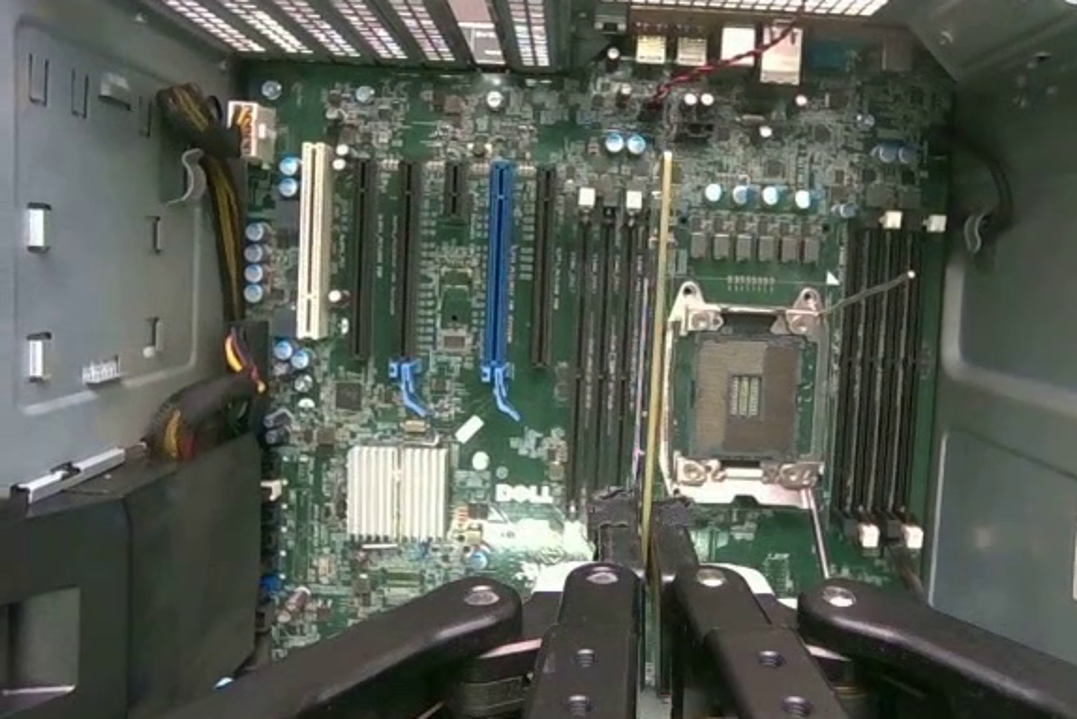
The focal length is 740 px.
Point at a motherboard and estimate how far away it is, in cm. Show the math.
Pixel: (470, 280)
Edges: (272, 359), (935, 341)
Span in the image = √((935 − 272)² + (359 − 341)²) = 663 px
Real span ≈ 30.6 cm
Depth = focal length × real span / span in the image = 740 × 30.6 / 663 = 34.2 cm
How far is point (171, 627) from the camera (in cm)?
25.1
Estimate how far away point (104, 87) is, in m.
0.242
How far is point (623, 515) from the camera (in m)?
0.146
